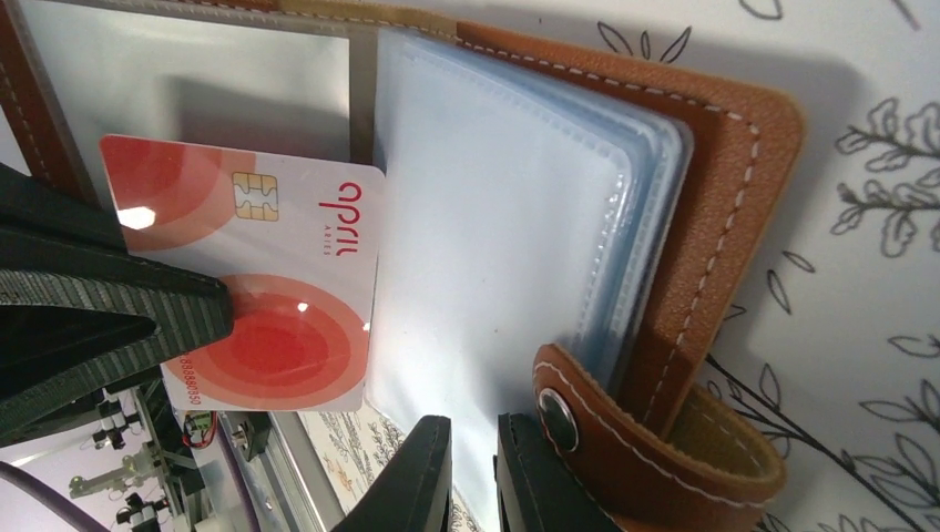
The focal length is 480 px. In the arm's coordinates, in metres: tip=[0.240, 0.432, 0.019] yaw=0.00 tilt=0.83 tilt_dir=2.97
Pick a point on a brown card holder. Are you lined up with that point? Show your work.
Brown card holder: pixel (693, 479)
Going straight down, the gripper lands at: (492, 432)
Offset right in the picture ≈ 0.043 m
Offset up in the picture ≈ 0.020 m (measured in the arm's xy plane; from this camera angle, the point appears below the landing spot)
Picture right, in the arm's axes = (cos(yaw), sin(yaw)) = (cos(0.00), sin(0.00)) = (1.000, 0.000)
Picture up, in the arm's axes = (-sin(yaw), cos(yaw)) = (0.000, 1.000)
Move = offset right · picture right + offset up · picture up = 0.043 · (1.000, 0.000) + 0.020 · (0.000, 1.000) = (0.043, 0.020) m
Goal = tip + move = (0.240, 0.432) + (0.043, 0.020) = (0.283, 0.452) m
Length of the move = √(0.043² + 0.020²) = 0.047 m
Lined up (within 0.02 m)? 0.047 ≥ 0.02, so no
